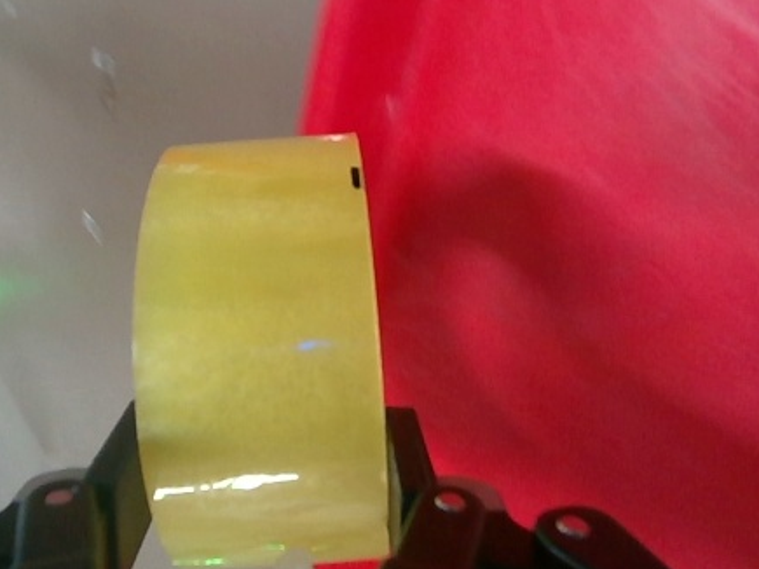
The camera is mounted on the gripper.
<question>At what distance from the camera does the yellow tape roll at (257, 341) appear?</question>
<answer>12.5cm</answer>
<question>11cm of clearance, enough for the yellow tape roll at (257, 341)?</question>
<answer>Yes</answer>
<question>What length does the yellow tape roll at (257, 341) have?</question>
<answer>8.9cm</answer>
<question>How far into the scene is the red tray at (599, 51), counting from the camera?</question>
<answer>20.2cm</answer>
